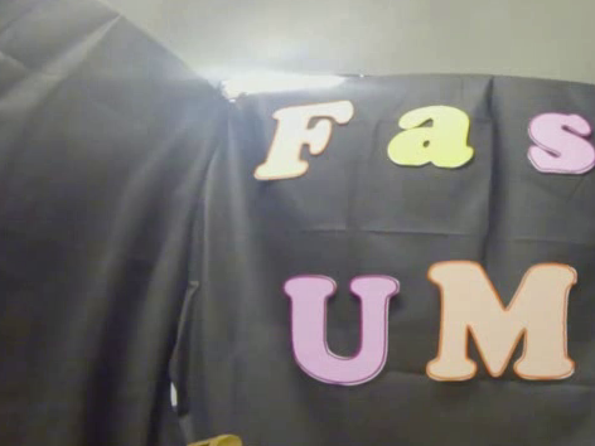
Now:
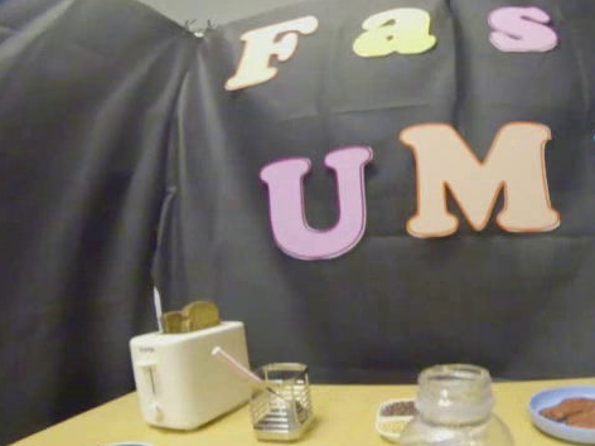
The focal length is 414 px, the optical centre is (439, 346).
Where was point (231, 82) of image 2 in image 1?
[260, 171]
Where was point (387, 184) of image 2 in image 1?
[411, 320]
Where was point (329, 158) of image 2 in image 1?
[355, 283]
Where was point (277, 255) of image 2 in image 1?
[298, 373]
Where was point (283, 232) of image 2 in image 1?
[304, 352]
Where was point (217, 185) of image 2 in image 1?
[240, 289]
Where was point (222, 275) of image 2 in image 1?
[241, 382]
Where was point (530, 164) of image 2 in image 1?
[552, 311]
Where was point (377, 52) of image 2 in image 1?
[412, 160]
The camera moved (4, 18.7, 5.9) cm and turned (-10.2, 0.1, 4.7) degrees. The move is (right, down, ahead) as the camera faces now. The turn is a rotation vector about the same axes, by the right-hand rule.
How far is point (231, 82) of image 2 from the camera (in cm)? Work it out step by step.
Match in image 1: (260, 171)
Lens distortion: too large to triangulate
Estimated depth ≈ 89.4 cm
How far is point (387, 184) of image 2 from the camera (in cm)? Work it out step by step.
Match in image 1: (411, 320)
Lens distortion: too large to triangulate
Estimated depth ≈ 89.3 cm
